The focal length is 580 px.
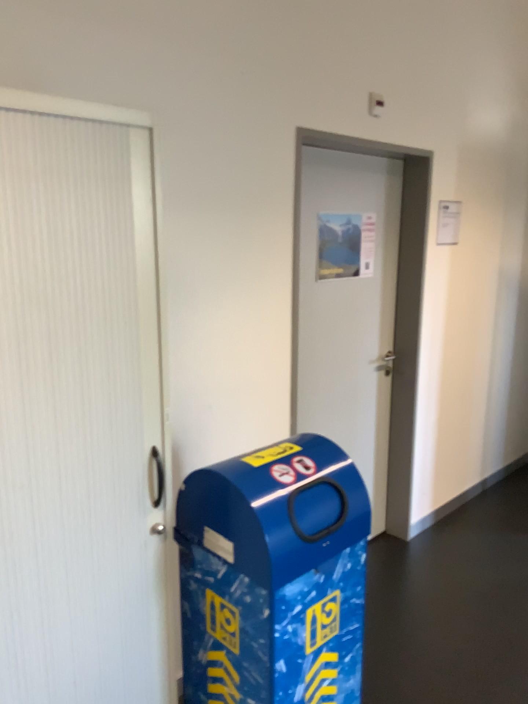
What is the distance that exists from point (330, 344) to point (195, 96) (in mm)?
1278

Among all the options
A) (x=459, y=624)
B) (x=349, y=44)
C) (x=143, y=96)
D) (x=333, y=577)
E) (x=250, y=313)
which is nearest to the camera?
(x=333, y=577)

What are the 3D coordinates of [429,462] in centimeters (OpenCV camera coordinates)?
(94, 67, 327)

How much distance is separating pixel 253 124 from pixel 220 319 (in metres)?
0.68

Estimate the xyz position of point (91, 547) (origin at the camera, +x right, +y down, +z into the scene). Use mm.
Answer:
(-376, 444, 1263)

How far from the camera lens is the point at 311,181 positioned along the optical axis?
2395 millimetres

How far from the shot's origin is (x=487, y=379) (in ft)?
11.8

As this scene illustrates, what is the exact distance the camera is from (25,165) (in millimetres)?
1047

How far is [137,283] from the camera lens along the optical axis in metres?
1.25

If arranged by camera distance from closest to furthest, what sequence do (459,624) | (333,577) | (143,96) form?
(333,577) < (143,96) < (459,624)

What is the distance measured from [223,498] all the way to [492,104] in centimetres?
278

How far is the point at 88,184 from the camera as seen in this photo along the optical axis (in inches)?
44.7

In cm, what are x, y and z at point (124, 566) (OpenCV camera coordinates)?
(-32, 51, 133)

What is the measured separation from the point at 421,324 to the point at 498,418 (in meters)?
1.20

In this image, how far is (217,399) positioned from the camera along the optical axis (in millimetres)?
2045

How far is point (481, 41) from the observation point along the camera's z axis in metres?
2.97

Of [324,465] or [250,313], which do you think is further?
[250,313]

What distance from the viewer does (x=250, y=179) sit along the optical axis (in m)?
2.00

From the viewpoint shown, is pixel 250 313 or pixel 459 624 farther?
pixel 459 624

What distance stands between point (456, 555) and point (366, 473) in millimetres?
608

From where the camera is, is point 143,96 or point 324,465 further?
point 143,96

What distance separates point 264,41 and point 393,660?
232 centimetres

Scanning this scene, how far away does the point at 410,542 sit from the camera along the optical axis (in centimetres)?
313
